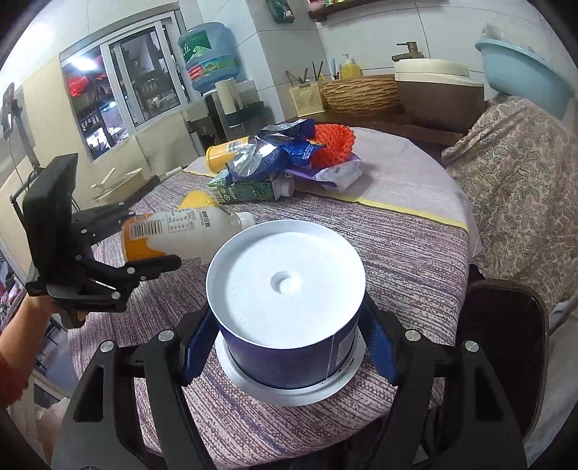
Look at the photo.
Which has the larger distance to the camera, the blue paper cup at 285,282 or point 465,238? point 465,238
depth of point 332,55 89.1 cm
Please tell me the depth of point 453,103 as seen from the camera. 33.9 cm
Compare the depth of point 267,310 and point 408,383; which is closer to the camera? point 408,383
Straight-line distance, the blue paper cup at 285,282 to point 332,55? 128.8 cm
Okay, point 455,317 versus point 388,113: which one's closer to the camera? point 455,317
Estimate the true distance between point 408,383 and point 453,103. 56.7 cm
